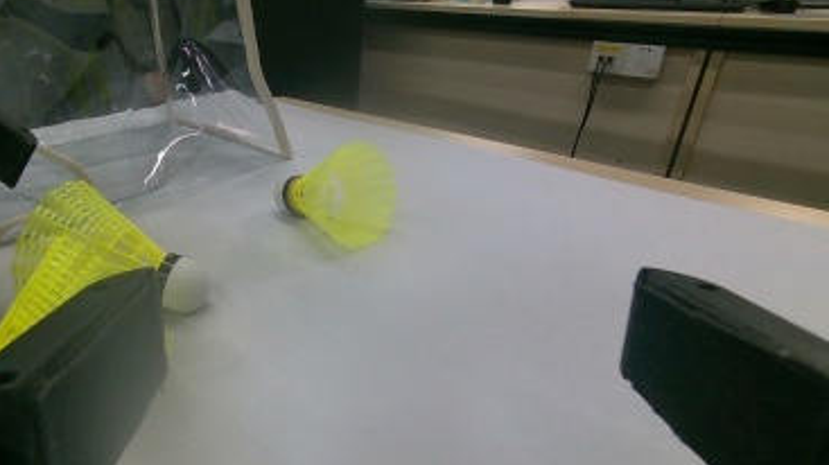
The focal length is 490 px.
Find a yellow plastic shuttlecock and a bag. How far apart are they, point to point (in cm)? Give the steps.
Yellow plastic shuttlecock: pixel (342, 195), depth: about 33.0 cm
Bag: pixel (116, 64), depth: about 34.0 cm
Offset across the image: about 18.3 cm
Depth offset = 34.0 - 33.0 = 1.0 cm
Straight-line distance = sqrt(offset across the image^2 + depth offset^2) = sqrt(18.3^2 + 1.0^2) = 18.3 cm
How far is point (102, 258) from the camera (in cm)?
22.4
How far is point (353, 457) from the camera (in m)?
0.171
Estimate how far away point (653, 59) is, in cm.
123.3
